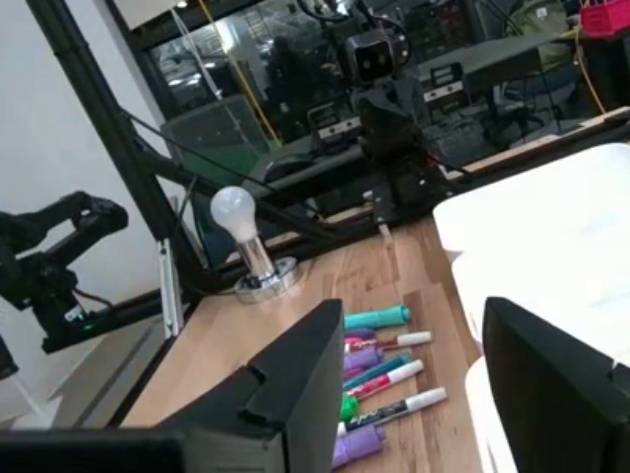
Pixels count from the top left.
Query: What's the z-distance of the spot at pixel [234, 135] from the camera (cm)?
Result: 259 centimeters
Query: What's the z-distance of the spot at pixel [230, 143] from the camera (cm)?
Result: 260 centimeters
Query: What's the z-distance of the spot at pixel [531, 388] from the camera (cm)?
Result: 8 centimeters
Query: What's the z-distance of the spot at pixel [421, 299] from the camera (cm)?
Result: 52 centimeters
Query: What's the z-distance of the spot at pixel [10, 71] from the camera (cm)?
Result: 269 centimeters
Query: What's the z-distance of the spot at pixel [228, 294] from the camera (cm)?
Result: 78 centimeters
